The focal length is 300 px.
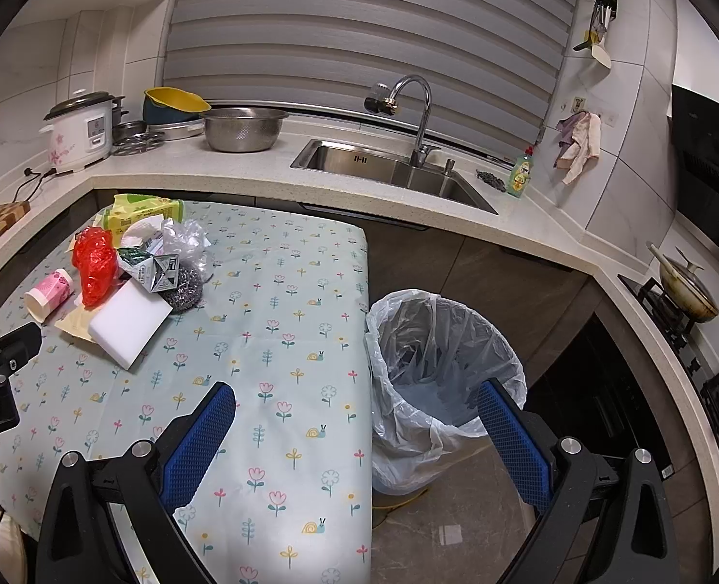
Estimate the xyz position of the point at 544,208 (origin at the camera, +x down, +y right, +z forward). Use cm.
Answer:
(-35.1, 76.2, 103.2)

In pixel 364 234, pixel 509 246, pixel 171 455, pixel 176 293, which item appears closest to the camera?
pixel 171 455

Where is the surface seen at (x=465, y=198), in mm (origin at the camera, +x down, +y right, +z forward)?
(-309, 347, 910)

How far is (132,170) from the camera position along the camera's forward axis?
55.9 centimetres

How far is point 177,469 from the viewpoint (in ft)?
0.201

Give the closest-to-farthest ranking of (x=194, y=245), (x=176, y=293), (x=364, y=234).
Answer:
(x=176, y=293), (x=194, y=245), (x=364, y=234)

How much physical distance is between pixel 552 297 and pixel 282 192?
86.2 cm

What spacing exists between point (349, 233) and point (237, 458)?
1.572 feet

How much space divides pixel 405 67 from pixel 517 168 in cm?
59.1

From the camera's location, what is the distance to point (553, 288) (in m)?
0.811

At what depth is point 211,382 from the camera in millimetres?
288

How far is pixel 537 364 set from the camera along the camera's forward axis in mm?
994

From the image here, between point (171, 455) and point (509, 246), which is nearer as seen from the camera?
point (171, 455)

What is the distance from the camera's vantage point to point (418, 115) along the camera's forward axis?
3.449ft

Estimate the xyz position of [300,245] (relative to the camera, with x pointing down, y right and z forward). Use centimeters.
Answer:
(-8.4, -10.8, 53.4)

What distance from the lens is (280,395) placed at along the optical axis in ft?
0.979

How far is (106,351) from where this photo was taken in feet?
0.807

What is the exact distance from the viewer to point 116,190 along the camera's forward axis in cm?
56.2

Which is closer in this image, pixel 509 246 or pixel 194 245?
pixel 194 245

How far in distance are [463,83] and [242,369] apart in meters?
1.251

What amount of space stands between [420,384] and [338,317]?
0.953ft

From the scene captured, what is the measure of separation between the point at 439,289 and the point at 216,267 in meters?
0.581

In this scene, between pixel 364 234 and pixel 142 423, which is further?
pixel 364 234
